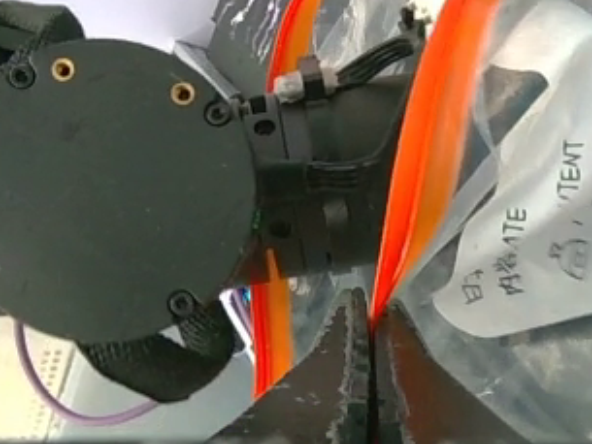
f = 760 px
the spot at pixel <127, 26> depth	75.9 centimeters.
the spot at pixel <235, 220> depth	14.4 centimeters.
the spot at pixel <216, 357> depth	19.5 centimeters.
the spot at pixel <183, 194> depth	14.5 centimeters.
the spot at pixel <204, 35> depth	78.1 centimeters.
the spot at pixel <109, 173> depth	14.6 centimeters.
